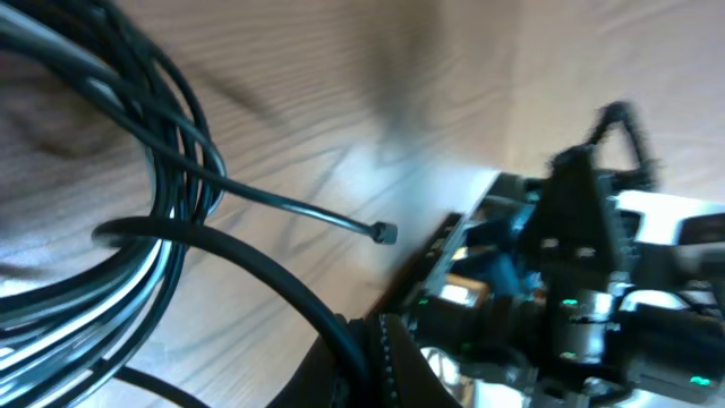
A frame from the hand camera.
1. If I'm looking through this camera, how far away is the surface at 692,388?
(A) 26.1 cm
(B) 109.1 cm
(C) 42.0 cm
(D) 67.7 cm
(A)
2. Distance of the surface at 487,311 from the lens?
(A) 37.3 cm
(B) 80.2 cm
(A)
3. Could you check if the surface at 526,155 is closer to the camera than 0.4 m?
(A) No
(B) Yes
(A)
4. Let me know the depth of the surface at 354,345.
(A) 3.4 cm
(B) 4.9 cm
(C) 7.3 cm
(C)
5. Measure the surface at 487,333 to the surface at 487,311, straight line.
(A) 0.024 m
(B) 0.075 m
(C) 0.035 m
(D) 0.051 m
(A)
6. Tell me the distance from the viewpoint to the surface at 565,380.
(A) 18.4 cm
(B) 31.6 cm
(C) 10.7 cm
(B)
